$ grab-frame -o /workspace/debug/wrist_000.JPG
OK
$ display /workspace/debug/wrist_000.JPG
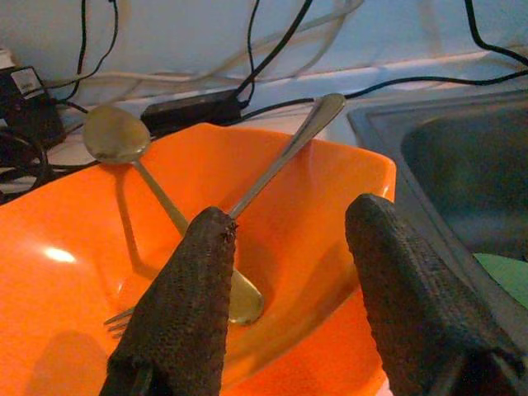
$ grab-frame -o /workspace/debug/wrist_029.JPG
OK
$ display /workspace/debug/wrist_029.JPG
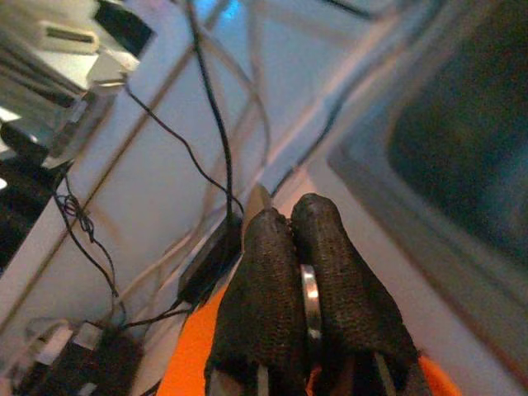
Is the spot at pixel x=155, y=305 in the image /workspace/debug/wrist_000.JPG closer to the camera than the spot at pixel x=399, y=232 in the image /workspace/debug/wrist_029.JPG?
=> Yep.
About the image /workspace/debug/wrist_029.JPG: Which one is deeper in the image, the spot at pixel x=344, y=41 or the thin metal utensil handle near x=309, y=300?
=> The spot at pixel x=344, y=41.
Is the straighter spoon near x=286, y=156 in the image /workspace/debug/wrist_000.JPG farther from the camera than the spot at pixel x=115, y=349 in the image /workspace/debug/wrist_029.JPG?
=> Nope.
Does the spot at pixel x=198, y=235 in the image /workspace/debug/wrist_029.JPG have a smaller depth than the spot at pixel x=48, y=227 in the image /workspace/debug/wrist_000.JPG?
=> Nope.
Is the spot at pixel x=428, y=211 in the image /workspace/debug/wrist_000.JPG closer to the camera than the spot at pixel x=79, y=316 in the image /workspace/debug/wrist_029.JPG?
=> Yep.
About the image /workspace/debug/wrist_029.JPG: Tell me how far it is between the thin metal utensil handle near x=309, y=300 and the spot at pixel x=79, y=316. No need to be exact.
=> 595 mm.
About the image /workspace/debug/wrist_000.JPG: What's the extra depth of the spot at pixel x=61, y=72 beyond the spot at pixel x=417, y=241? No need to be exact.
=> 409 mm.
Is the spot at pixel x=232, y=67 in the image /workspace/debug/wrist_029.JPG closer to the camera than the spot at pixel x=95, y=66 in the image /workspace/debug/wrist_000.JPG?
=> Yep.
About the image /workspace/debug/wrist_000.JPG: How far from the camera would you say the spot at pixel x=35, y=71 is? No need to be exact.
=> 460 mm.
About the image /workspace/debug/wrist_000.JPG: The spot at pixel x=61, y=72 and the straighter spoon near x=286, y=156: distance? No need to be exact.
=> 442 mm.
